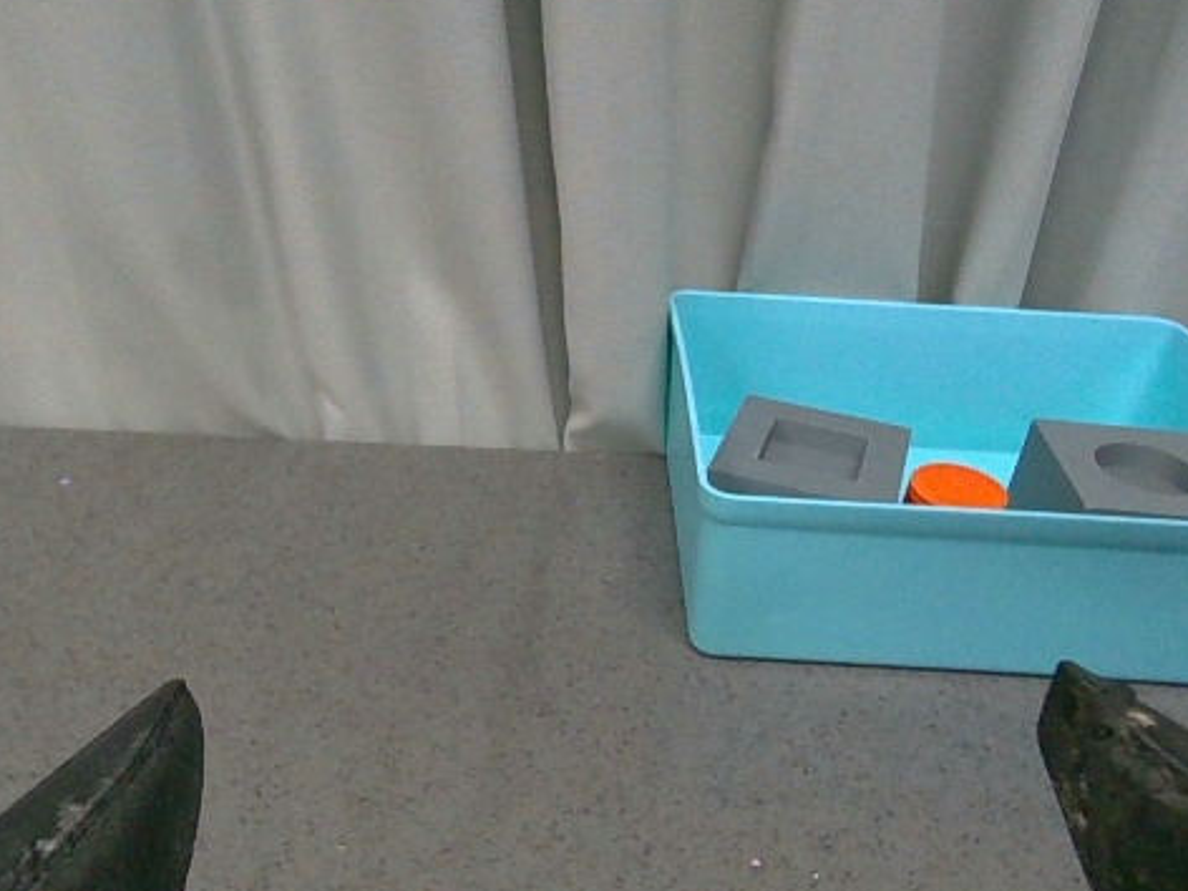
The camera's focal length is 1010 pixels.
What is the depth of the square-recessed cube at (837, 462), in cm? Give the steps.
Physical size ≈ 8.9 cm
Edge pixels: (724, 440), (902, 476)
Size in the image = sqrt((902 - 724)^2 + (476 - 440)^2) = 182 px
Distance = focal length * physical size / size in the image = 1010 * 8.9 / 182 = 49.4 cm
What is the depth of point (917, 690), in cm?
49.1
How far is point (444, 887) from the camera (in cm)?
39.2
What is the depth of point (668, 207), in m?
0.584
